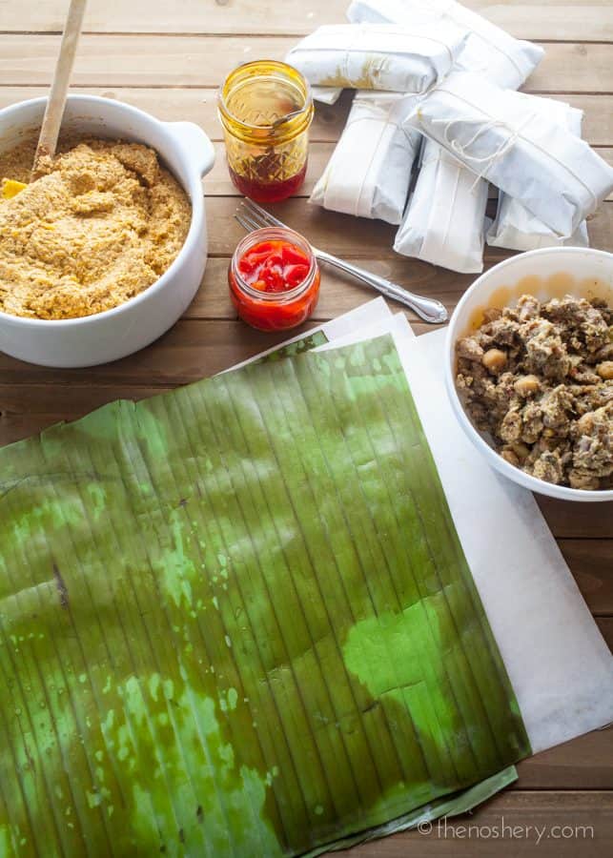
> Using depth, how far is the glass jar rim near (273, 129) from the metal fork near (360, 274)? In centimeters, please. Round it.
approximately 12 centimeters
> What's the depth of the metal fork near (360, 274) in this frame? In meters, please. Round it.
approximately 0.94 meters
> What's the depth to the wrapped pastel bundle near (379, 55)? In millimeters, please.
approximately 941 millimeters
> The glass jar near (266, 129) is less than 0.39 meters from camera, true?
no
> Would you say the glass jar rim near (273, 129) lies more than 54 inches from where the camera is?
no
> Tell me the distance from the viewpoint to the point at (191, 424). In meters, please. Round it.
approximately 0.91 meters
